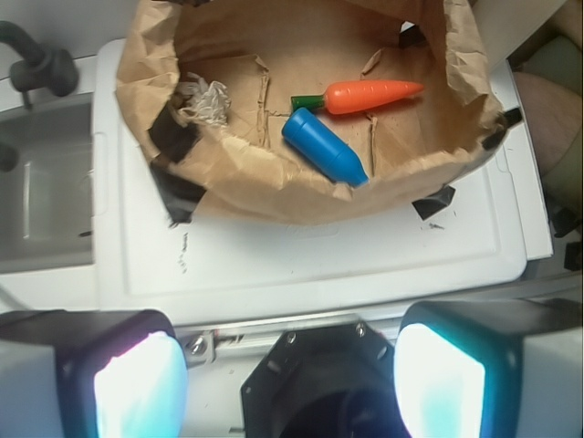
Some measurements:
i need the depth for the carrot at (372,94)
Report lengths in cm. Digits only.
27.1
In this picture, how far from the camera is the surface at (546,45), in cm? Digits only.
41.2
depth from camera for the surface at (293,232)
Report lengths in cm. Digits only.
28.0
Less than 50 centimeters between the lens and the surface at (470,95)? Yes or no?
Yes
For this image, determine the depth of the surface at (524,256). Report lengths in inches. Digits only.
10.8
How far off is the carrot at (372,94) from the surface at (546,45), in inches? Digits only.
15.7
